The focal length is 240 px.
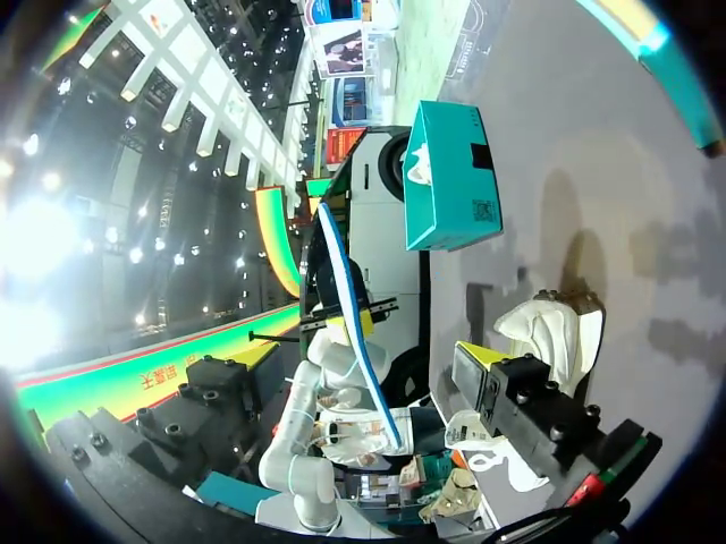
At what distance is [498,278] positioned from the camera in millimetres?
434

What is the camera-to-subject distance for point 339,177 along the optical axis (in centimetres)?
280.4

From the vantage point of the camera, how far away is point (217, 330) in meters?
5.45

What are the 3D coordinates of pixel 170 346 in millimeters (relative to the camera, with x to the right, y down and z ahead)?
(-4599, 1980, 3920)

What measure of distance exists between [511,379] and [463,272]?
0.61 meters

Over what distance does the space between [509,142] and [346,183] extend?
8.596ft

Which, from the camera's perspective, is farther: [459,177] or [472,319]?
[472,319]

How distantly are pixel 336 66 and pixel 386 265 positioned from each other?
675.0 centimetres

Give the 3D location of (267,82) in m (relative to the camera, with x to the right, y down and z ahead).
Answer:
(-3.695, -6.536, 6.390)

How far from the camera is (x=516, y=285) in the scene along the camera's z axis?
36.5cm

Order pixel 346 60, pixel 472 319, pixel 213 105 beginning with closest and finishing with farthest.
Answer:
pixel 472 319 → pixel 213 105 → pixel 346 60

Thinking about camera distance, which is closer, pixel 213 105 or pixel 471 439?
pixel 471 439

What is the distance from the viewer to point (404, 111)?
4589mm

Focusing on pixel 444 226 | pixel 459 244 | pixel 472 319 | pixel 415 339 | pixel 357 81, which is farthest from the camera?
pixel 357 81

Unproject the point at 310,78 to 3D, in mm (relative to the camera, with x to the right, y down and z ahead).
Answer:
(-2123, -6658, 6732)

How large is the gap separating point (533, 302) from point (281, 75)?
32.352 feet

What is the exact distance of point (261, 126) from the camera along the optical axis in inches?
263.67

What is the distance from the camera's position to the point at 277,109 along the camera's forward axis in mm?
6760

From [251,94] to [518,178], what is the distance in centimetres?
893.6

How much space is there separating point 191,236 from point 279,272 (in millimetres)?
2940

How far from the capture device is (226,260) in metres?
6.16

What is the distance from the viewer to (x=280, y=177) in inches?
287.88

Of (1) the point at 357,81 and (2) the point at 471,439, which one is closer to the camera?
(2) the point at 471,439
